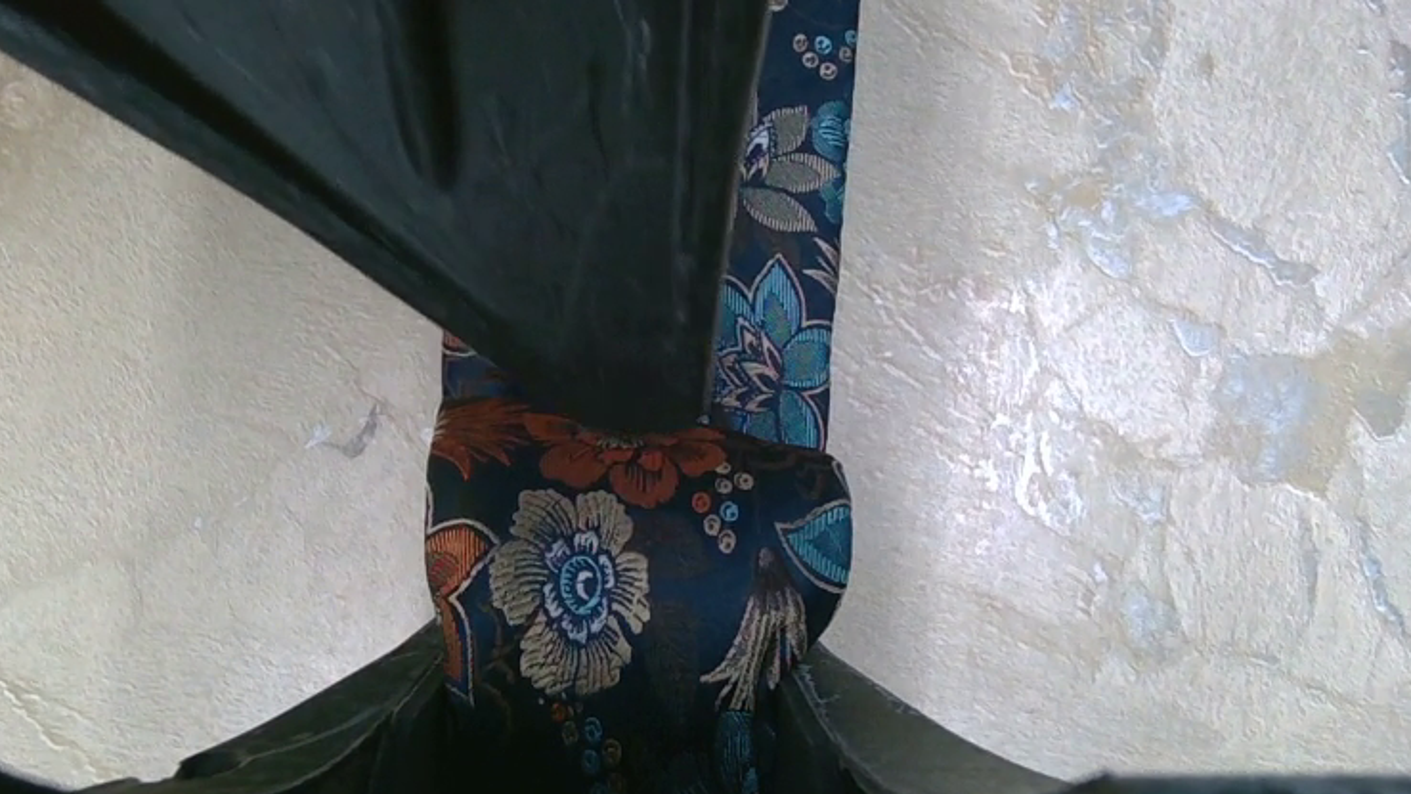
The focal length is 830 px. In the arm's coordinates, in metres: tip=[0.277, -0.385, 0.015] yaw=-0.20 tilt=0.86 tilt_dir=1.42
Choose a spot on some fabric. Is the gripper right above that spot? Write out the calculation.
Fabric: at (637, 555)
Going straight down, the gripper lands at: (627, 598)
Offset right in the image ≈ 0.007 m
Offset up in the image ≈ 0.012 m
Image right, in the arm's axes = (cos(yaw), sin(yaw)) = (cos(-0.20), sin(-0.20)) = (0.980, -0.199)
Image up, in the arm's axes = (-sin(yaw), cos(yaw)) = (0.199, 0.980)
Move = offset right × image right + offset up × image up = 0.007 × (0.980, -0.199) + 0.012 × (0.199, 0.980) = (0.009, 0.010) m
New position = tip + move = (0.277, -0.385) + (0.009, 0.010) = (0.286, -0.375) m
Distance to move = √(0.009² + 0.010²) = 0.013 m
Lined up (within 0.02 m)? 0.013 < 0.02, so yes
